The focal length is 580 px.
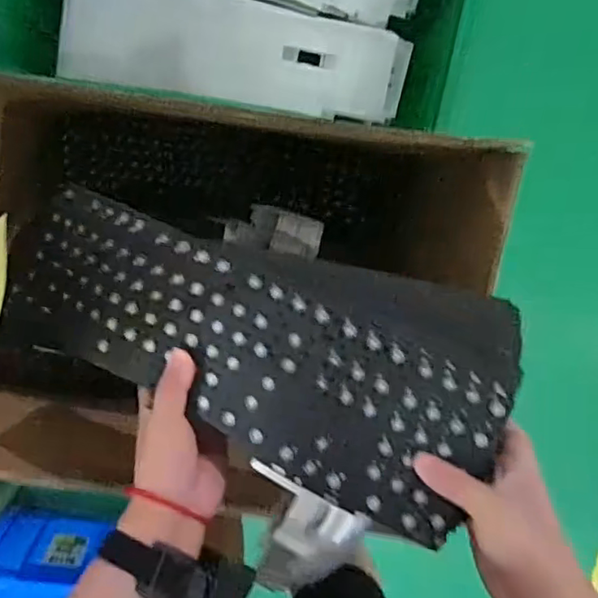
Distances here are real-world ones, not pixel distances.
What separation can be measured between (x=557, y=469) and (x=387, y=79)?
3.638 feet

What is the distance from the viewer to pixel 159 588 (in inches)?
15.92

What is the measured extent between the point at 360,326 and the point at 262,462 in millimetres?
124

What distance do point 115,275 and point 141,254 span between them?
2.9 centimetres

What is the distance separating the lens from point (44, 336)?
0.788 metres

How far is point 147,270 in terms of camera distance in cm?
46.4

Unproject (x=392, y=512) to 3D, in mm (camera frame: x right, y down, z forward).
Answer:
(65, 154, 441)

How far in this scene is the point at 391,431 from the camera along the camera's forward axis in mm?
441

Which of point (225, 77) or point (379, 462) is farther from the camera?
point (225, 77)

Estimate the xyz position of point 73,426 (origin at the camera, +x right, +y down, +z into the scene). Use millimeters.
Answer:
(-332, 189, 819)

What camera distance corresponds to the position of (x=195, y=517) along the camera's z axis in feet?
1.433

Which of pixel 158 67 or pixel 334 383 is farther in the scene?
pixel 158 67

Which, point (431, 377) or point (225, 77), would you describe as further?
point (225, 77)

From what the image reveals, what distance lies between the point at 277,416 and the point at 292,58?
0.539 meters

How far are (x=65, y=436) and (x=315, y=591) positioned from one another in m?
0.413

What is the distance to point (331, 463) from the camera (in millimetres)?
435

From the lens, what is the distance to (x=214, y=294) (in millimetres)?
454

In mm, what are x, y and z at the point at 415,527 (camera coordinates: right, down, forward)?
(81, 165, 444)

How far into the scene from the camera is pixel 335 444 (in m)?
0.436

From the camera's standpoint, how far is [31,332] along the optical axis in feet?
2.570

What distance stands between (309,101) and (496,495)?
0.566 metres
